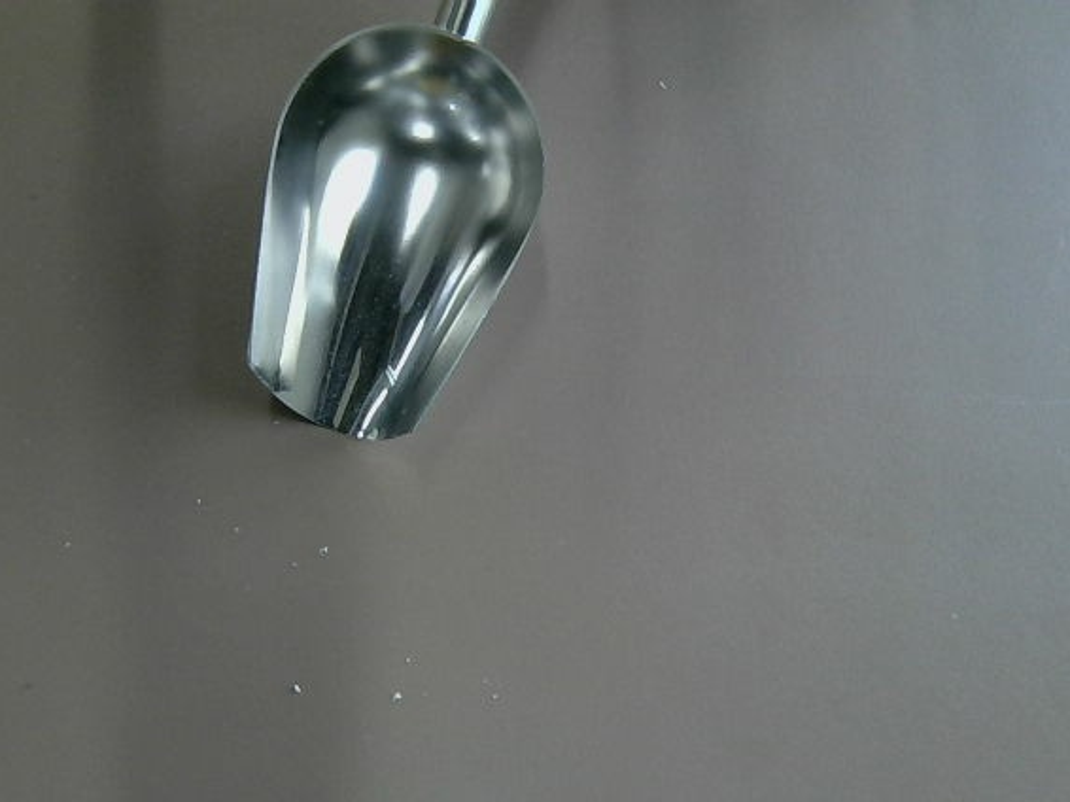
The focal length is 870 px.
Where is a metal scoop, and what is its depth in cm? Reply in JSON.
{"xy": [394, 246], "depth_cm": 32.3}
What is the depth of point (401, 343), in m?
0.326
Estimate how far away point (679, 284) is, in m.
0.348
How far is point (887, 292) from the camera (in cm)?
34.8
